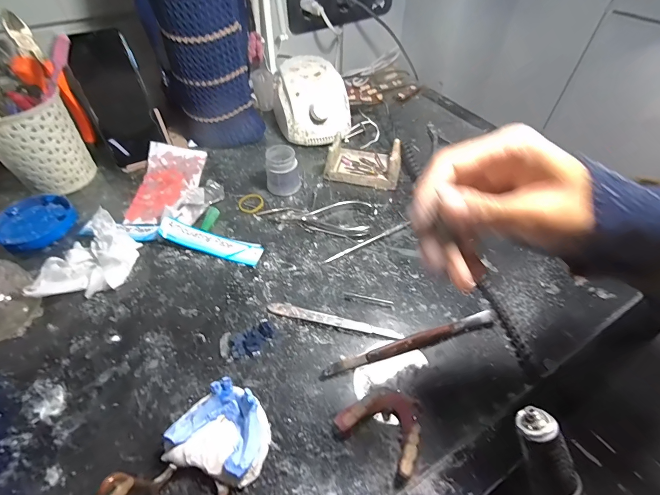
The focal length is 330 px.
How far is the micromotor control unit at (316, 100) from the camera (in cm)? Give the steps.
Endpoints: (312, 55), (312, 146)
True size ~ 14.1 cm
Size in pixels = 146 - 55 = 91 px
Depth = focal length * true size / size in pixels = 330 * 14.1 / 91 = 51.1 cm
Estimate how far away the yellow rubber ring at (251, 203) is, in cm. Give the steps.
Endpoints: (237, 203), (264, 203)
True size ~ 3.5 cm
Size in pixels = 264 - 237 = 27 px
Depth = focal length * true size / size in pixels = 330 * 3.5 / 27 = 42.8 cm
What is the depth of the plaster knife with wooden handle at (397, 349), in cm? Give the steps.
Endpoints: (321, 372), (494, 316)
True size ~ 16.5 cm
Size in pixels = sqrt((494 - 321)**2 + (372 - 316)**2) = 182 px
Depth = focal length * true size / size in pixels = 330 * 16.5 / 182 = 29.9 cm
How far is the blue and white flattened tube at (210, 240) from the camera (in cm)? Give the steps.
Endpoints: (159, 227), (260, 257)
True size ~ 11.8 cm
Size in pixels = sqrt((260 - 159)**2 + (257 - 227)**2) = 105 px
Depth = focal length * true size / size in pixels = 330 * 11.8 / 105 = 37.1 cm
